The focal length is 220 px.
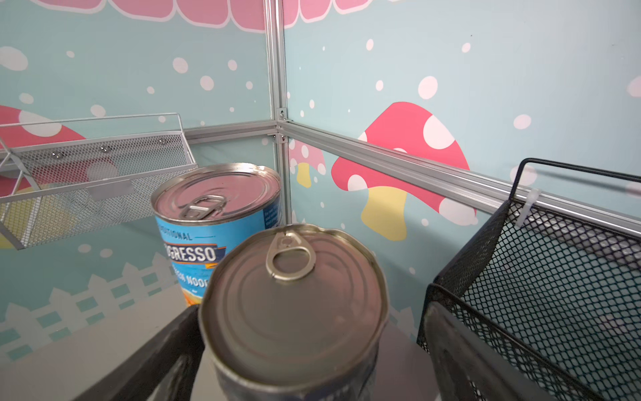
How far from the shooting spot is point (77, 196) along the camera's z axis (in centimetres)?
32.2

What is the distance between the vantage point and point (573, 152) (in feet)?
0.723

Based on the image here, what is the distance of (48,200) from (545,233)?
603 mm

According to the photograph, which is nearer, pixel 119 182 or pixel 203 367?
pixel 203 367

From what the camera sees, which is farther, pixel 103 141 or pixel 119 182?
pixel 103 141

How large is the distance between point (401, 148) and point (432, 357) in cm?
32.2

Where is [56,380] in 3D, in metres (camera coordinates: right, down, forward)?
(-0.179, 0.123, 0.156)

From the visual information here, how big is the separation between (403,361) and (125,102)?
1.935 ft

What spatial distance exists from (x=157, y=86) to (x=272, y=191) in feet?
1.552

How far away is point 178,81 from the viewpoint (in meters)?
0.480

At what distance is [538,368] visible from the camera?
12.1 centimetres

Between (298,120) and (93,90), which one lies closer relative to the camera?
(93,90)

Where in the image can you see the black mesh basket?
(538, 295)

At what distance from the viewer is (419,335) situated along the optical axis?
183mm

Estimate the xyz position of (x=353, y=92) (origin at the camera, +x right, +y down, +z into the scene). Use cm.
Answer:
(7.3, -17.4, 42.3)

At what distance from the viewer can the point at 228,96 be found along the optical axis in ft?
1.795

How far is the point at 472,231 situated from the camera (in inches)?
12.17

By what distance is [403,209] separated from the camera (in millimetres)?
394
